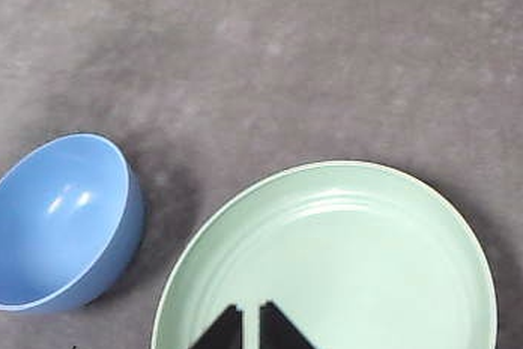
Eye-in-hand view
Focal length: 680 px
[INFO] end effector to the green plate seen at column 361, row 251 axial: 25.5 centimeters
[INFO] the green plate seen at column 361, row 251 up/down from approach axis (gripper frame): 12.4 centimeters down
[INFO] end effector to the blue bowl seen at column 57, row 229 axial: 36.6 centimeters
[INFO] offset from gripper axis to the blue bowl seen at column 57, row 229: 14.7 centimeters to the left / 16.5 centimeters down
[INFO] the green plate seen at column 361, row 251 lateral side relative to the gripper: right
